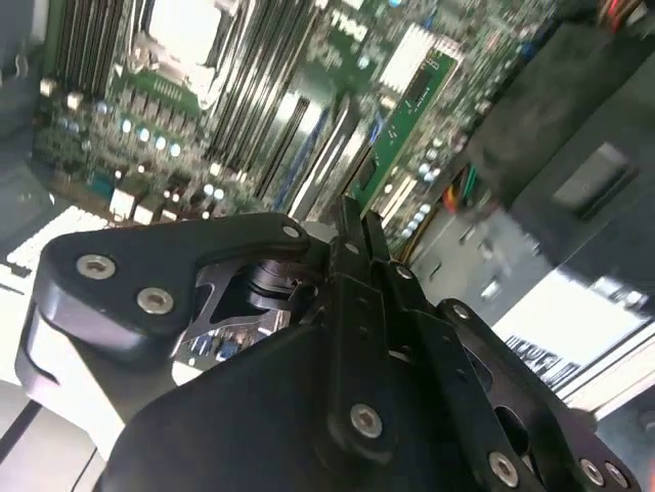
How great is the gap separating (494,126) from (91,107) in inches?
11.74

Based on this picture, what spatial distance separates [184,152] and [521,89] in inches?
10.01

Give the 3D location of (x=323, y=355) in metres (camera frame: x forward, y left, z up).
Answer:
(0.080, 0.000, -0.022)

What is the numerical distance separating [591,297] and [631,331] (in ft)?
0.122

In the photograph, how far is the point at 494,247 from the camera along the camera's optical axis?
0.255 m

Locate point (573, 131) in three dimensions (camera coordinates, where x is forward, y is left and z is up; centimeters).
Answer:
(19.6, -12.1, 5.4)

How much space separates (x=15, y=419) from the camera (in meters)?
1.329

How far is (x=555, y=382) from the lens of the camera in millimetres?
243

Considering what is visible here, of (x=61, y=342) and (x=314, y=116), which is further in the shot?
(x=314, y=116)

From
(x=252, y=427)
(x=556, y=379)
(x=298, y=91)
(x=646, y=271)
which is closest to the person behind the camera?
(x=252, y=427)

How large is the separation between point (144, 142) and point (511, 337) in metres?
0.305

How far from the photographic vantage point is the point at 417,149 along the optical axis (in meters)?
0.321

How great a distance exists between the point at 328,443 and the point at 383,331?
0.104 feet

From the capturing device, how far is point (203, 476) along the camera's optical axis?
0.054m

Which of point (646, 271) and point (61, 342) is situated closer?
point (61, 342)

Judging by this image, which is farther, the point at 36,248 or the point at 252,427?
the point at 36,248

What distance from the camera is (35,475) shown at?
1328 millimetres

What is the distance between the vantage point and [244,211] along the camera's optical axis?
1.187 ft

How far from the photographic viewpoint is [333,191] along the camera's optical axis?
344 millimetres

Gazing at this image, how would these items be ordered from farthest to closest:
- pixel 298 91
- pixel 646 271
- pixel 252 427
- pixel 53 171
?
pixel 53 171, pixel 298 91, pixel 646 271, pixel 252 427

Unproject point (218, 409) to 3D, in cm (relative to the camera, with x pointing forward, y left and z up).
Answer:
(6.3, 1.7, -2.6)

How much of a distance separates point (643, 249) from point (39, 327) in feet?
0.766

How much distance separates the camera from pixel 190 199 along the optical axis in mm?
354
